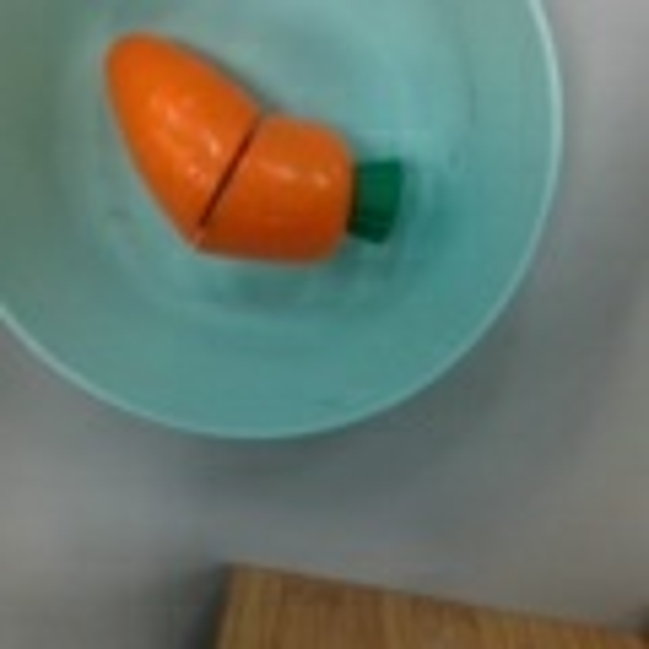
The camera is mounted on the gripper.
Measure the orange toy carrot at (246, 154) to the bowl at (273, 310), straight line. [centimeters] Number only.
4.9
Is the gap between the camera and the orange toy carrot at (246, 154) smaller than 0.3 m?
yes
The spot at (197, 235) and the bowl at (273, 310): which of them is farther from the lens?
bowl at (273, 310)
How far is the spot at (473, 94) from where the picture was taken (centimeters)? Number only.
19.8
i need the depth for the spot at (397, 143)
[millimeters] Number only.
213
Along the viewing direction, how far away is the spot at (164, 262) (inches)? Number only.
8.6
